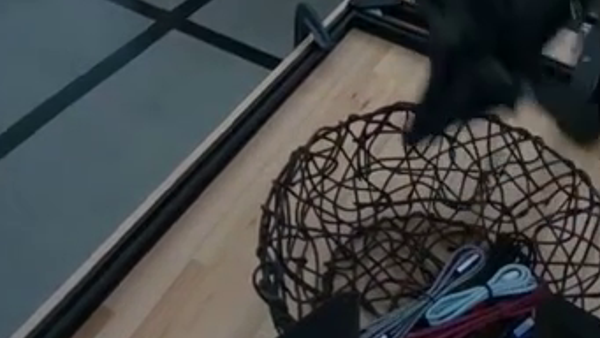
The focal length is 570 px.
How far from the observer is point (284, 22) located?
228.8 cm

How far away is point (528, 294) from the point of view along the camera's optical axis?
0.446 meters

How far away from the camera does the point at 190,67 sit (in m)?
2.093

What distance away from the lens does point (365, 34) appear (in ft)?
2.636

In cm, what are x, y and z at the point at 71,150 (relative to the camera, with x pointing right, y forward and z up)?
(-65.9, 183.9, 4.7)

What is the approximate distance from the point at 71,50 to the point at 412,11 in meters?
1.623

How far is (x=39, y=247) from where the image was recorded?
5.278ft

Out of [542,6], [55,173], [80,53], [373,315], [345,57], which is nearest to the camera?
[542,6]

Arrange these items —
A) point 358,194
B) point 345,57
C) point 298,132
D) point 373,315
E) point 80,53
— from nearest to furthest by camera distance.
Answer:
point 373,315 < point 358,194 < point 298,132 < point 345,57 < point 80,53

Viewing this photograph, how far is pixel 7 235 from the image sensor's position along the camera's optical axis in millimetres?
1635

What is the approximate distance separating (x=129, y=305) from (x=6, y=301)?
1142mm

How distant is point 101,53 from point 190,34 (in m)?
0.308

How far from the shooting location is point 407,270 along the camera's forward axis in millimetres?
534

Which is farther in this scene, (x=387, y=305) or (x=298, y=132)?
(x=298, y=132)

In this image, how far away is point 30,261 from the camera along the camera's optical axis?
5.183ft

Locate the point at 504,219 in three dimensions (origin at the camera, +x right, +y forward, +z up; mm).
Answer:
(217, 578, -52)

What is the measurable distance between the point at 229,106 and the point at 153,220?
1.419m

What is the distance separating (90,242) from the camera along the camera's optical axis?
162.1cm

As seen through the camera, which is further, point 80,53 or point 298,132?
point 80,53

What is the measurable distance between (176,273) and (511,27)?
1.208 feet

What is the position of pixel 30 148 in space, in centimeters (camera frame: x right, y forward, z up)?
(-77.0, 184.2, 5.1)

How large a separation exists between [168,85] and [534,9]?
5.946ft

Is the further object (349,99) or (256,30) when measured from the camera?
(256,30)
